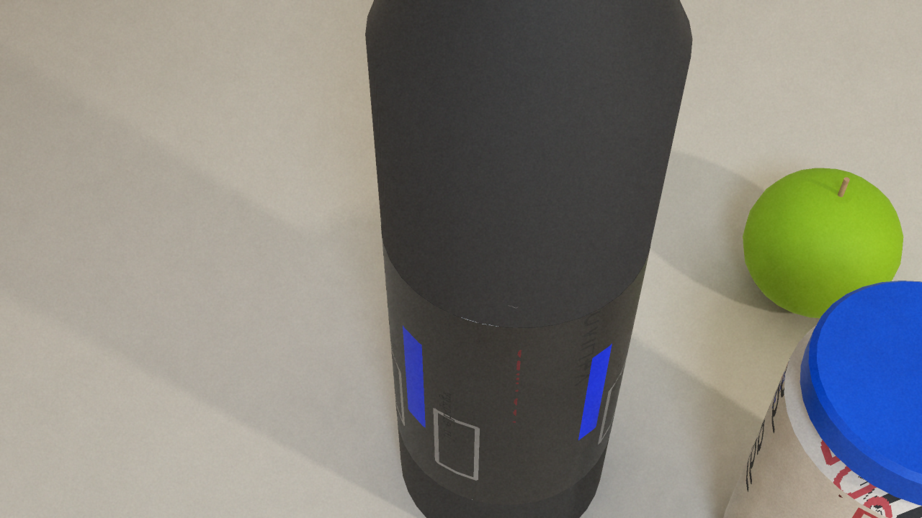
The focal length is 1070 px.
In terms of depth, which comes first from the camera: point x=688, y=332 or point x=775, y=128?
point x=688, y=332

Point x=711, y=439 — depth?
47.3 cm

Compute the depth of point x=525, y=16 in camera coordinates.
24.9 cm

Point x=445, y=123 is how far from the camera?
26.4 cm

